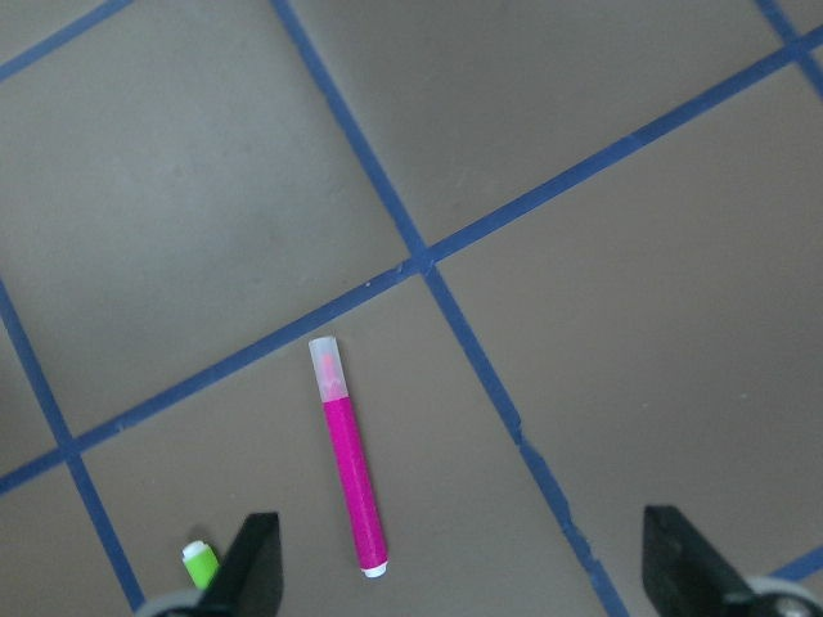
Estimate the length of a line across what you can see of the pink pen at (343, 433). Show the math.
Physical size ≈ 13.3 cm
Edges: (322, 339), (377, 576)
Apparent size = √((377 − 322)² + (576 − 339)²) = 243 px
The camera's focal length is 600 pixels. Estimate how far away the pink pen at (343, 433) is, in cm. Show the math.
Depth = focal length × physical size / apparent size = 600 × 13.3 / 243 = 32.8 cm
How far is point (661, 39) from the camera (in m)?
0.337
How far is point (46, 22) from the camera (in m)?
0.379
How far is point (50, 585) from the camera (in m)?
0.352
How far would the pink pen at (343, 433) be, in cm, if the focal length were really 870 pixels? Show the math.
Depth = focal length × physical size / apparent size = 870 × 13.3 / 243 = 47.6 cm
